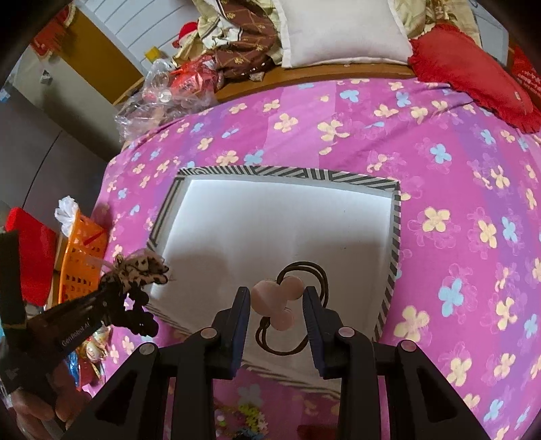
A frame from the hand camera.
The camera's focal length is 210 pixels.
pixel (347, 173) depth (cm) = 20.9
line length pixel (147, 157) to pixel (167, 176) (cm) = 16.9
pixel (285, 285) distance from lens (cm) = 12.3
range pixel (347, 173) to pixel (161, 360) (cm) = 22.7
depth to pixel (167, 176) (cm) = 39.5
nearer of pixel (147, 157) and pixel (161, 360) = pixel (161, 360)
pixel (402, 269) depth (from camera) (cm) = 19.4
